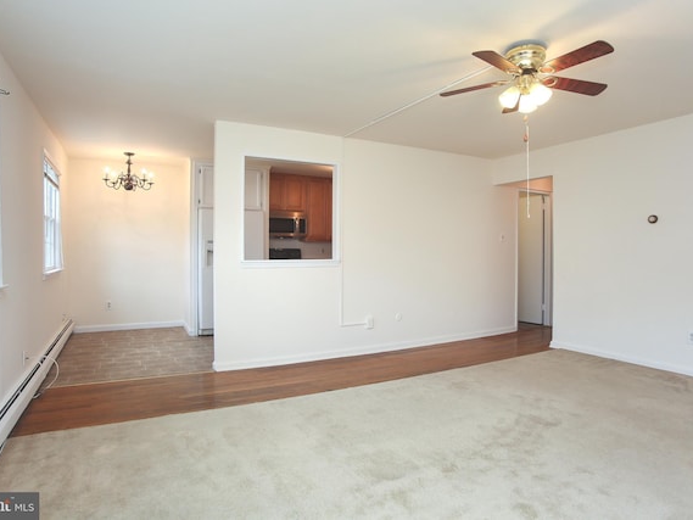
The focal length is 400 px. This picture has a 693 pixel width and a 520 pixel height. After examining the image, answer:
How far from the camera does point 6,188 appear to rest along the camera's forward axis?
112 inches

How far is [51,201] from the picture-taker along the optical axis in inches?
192

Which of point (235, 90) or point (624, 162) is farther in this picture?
point (624, 162)

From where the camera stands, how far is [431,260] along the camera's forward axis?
5.38 metres

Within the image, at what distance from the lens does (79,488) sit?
2.03 m

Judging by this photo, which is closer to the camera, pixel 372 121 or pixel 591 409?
pixel 591 409

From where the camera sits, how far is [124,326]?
624cm

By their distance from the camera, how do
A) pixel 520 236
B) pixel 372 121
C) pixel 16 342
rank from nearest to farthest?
pixel 16 342, pixel 372 121, pixel 520 236

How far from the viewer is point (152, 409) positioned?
308cm

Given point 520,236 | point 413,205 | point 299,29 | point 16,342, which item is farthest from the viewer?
point 520,236

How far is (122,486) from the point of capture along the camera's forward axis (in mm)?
2055

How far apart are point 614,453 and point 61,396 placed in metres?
4.08

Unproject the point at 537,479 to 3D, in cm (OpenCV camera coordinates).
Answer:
(102, 117, 216)

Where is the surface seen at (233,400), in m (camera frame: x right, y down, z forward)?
(-0.93, 1.14, 3.30)

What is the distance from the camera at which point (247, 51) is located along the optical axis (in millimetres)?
2642

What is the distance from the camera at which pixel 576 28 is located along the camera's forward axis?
2.35m

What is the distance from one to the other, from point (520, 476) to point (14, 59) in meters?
4.14

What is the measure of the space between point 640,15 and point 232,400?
3712mm

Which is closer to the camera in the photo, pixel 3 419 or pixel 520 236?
pixel 3 419

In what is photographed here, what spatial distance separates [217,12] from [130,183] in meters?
4.26

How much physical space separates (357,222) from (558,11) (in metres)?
2.99

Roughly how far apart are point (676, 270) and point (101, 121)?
5995mm

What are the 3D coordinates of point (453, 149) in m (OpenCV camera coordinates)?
(1.40, -1.44, 5.27)
